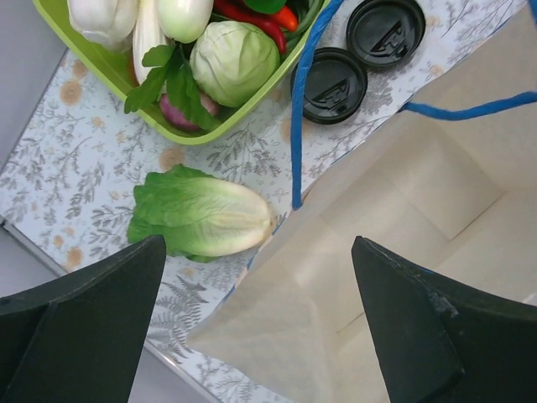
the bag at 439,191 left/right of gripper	right
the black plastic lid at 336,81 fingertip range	32.4 cm
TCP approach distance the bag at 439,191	19.4 cm
